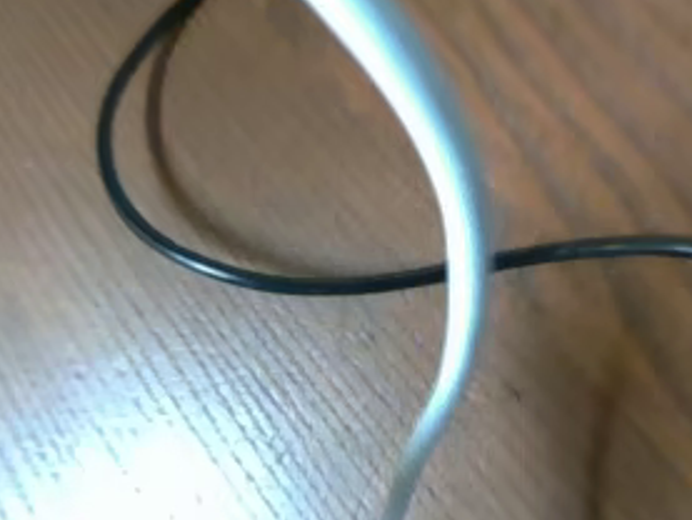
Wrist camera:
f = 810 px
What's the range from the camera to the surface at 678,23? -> Estimated at 20.6 cm.
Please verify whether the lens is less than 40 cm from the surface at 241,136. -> Yes
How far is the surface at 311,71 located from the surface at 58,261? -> It comes to 9.1 cm.
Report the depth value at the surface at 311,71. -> 22.6 cm, roughly.
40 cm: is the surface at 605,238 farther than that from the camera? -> No
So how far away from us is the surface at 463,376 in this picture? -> That's 20.4 cm.
